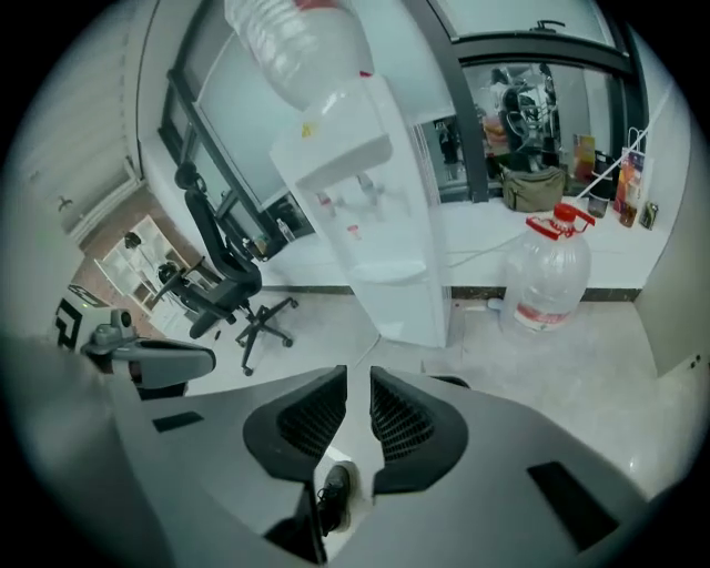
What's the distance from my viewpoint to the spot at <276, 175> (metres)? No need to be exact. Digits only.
1.04
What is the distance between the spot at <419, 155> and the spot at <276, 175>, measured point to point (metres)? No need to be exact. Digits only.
1.21
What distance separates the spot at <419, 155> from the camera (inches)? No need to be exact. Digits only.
10
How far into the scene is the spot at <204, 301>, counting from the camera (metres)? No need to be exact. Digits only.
0.69
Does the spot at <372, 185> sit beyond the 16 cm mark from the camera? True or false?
true
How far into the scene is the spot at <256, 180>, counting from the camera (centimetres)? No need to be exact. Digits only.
113
